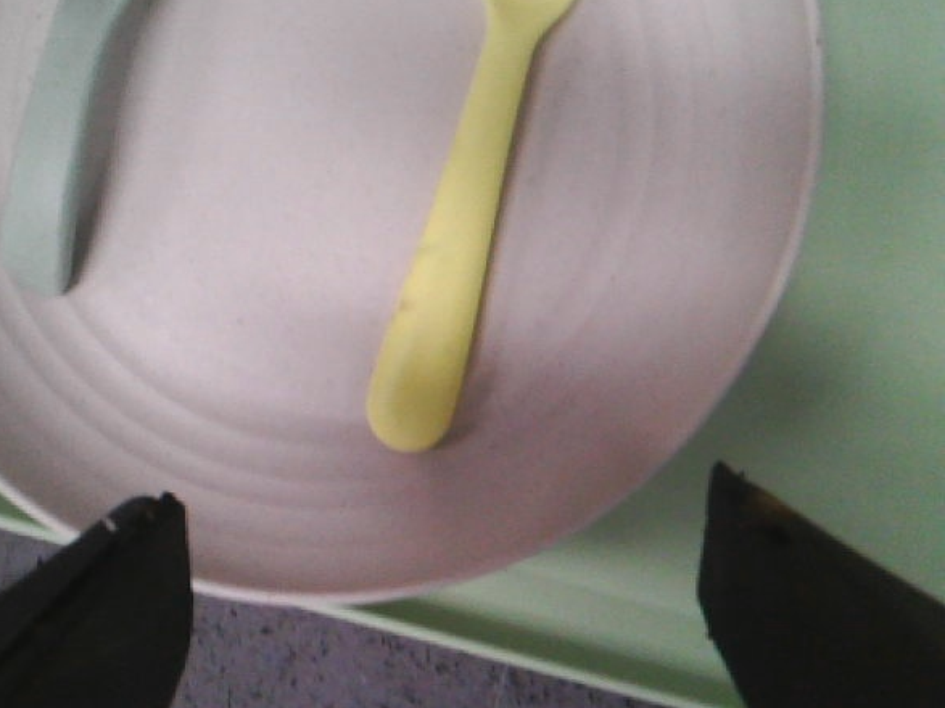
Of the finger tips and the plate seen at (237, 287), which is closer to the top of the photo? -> the plate seen at (237, 287)
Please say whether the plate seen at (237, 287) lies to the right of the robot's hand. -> no
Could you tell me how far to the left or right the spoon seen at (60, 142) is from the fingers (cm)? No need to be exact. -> 9 left
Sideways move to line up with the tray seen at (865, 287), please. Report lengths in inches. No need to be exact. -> 4 right
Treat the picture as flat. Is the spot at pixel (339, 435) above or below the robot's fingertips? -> above
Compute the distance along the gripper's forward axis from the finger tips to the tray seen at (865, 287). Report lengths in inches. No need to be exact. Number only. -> 4
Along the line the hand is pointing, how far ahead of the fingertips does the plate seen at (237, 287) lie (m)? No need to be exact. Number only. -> 0.10
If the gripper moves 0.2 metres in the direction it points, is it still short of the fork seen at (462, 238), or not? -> no
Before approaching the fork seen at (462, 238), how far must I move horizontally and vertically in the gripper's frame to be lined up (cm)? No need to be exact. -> 1 right; 2 up
